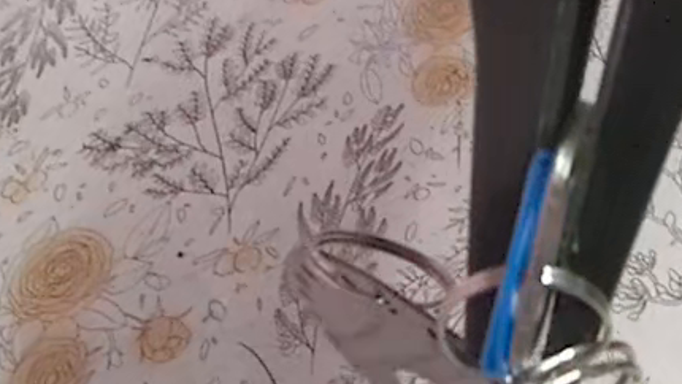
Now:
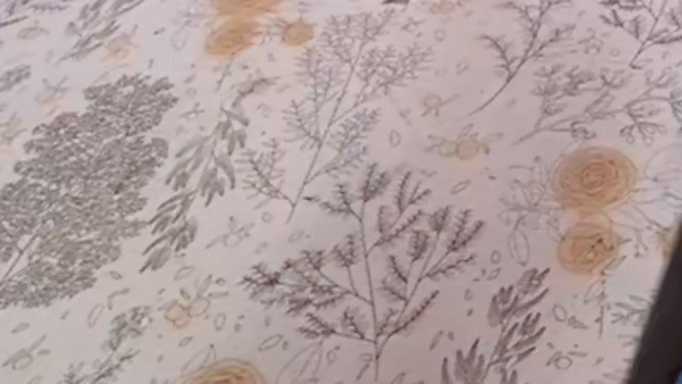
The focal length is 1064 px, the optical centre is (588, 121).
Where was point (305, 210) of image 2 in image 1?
[144, 71]
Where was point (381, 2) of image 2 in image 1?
out of view
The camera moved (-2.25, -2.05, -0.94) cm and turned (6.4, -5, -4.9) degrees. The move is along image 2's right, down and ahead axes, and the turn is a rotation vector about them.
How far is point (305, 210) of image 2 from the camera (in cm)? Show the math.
Match in image 1: (144, 71)
Lens distortion: small
With the camera's turn undone = (144, 71) rotated by (-6.4, 5, 4.9) degrees = (250, 157)
Disparity in x = 250 - 305 = -55 px
Pixels from centre = 250 - 588 = -338 px
Depth = (focal length * move right - pixels from centre * move ahead) / disparity = (1064 * (-2.25) - (-338) * (-0.94)) / (-55) = (-2394 - 317.72) / (-55) = -2711.72 / (-55) = 49.3 cm
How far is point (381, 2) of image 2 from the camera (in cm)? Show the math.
Match in image 1: out of view, so can't triangulate
Estimated depth: about 61.0 cm
